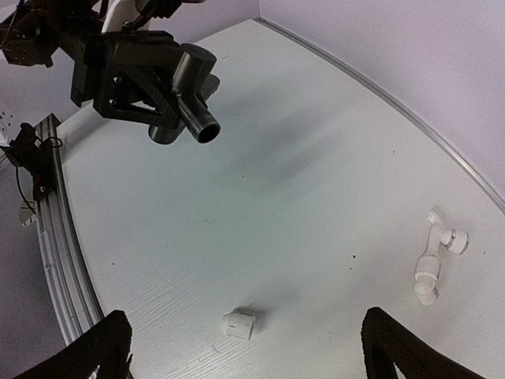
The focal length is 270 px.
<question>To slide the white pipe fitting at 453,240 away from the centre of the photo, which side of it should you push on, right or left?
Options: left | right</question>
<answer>left</answer>
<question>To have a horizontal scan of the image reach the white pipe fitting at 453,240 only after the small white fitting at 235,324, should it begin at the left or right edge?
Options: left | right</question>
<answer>left</answer>
